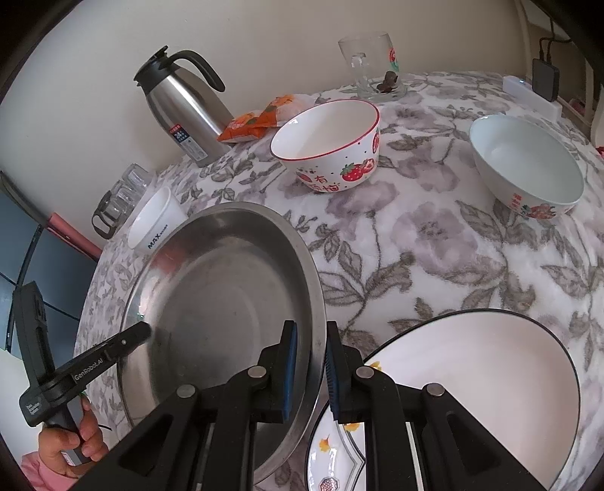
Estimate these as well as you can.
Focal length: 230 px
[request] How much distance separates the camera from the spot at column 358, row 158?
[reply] That's 18.1 centimeters.
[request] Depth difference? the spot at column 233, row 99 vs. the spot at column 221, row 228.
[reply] Close to 23.3 centimeters.
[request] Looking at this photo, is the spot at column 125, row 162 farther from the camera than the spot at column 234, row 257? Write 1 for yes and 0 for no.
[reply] 1
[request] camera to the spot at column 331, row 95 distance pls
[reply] I'd estimate 35.4 centimeters.
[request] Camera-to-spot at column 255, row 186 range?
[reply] 29.7 centimeters or so.
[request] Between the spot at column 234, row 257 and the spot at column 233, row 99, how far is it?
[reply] Close to 46.7 centimeters.
